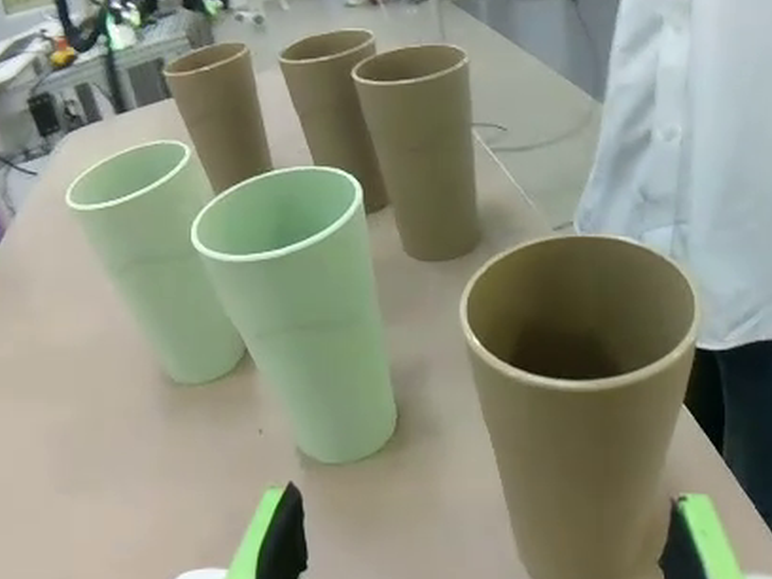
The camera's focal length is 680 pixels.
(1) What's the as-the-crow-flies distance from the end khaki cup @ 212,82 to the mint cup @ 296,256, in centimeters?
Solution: 36.9 cm
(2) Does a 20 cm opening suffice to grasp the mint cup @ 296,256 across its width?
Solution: yes
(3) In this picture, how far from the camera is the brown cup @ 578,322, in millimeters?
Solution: 288 mm
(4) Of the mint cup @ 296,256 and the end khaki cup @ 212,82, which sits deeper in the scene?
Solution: the end khaki cup
